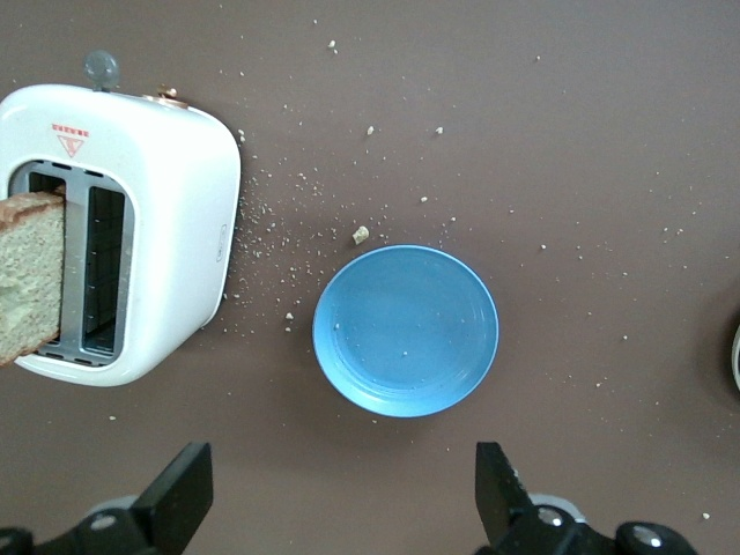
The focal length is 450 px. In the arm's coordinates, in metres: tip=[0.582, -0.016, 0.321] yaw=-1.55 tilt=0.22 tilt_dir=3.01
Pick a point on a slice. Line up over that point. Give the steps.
Slice: pixel (31, 216)
Going straight down, the gripper lands at: (373, 253)
Error right in the image ≈ -0.214 m
Error up in the image ≈ 0.067 m
Image right, in the arm's axes = (cos(yaw), sin(yaw)) = (cos(-1.55), sin(-1.55)) = (0.021, -1.000)
Image up, in the arm's axes = (-sin(yaw), cos(yaw)) = (1.000, 0.021)
Move = error right × image right + error up × image up = -0.214 × (0.021, -1.000) + 0.067 × (1.000, 0.021) = (0.063, 0.215) m
Target = tip + move = (0.582, -0.016) + (0.063, 0.215) = (0.645, 0.199) m
Length of the move = √(0.063² + 0.215²) = 0.224 m
Already lined up (within 0.02 m)? 0.224 ≥ 0.02, so no
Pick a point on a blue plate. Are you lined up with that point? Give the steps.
Blue plate: pixel (407, 320)
Going straight down, the gripper lands at: (373, 253)
Error right in the image ≈ 0.035 m
Error up in the image ≈ -0.080 m
Image right, in the arm's axes = (cos(yaw), sin(yaw)) = (cos(-1.55), sin(-1.55)) = (0.021, -1.000)
Image up, in the arm's axes = (-sin(yaw), cos(yaw)) = (1.000, 0.021)
Move = error right × image right + error up × image up = 0.035 × (0.021, -1.000) + (-0.080) × (1.000, 0.021) = (-0.079, -0.037) m
Target = tip + move = (0.582, -0.016) + (-0.079, -0.037) = (0.503, -0.053) m
Length of the move = √((-0.079)² + (-0.037)²) = 0.087 m
Lined up (within 0.02 m)? 0.087 ≥ 0.02, so no
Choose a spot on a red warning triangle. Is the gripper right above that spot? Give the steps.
Red warning triangle: pixel (71, 143)
Going straight down, the gripper lands at: (373, 253)
Error right in the image ≈ -0.194 m
Error up in the image ≈ 0.111 m
Image right, in the arm's axes = (cos(yaw), sin(yaw)) = (cos(-1.55), sin(-1.55)) = (0.021, -1.000)
Image up, in the arm's axes = (-sin(yaw), cos(yaw)) = (1.000, 0.021)
Move = error right × image right + error up × image up = -0.194 × (0.021, -1.000) + 0.111 × (1.000, 0.021) = (0.107, 0.196) m
Target = tip + move = (0.582, -0.016) + (0.107, 0.196) = (0.689, 0.180) m
Length of the move = √(0.107² + 0.196²) = 0.223 m
Lined up (within 0.02 m)? 0.223 ≥ 0.02, so no
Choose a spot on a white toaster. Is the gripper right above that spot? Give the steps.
White toaster: pixel (147, 167)
Going straight down, the gripper lands at: (373, 253)
Error right in the image ≈ -0.146 m
Error up in the image ≈ 0.095 m
Image right, in the arm's axes = (cos(yaw), sin(yaw)) = (cos(-1.55), sin(-1.55)) = (0.021, -1.000)
Image up, in the arm's axes = (-sin(yaw), cos(yaw)) = (1.000, 0.021)
Move = error right × image right + error up × image up = -0.146 × (0.021, -1.000) + 0.095 × (1.000, 0.021) = (0.092, 0.148) m
Target = tip + move = (0.582, -0.016) + (0.092, 0.148) = (0.674, 0.132) m
Length of the move = √(0.092² + 0.148²) = 0.174 m
Lined up (within 0.02 m)? 0.174 ≥ 0.02, so no
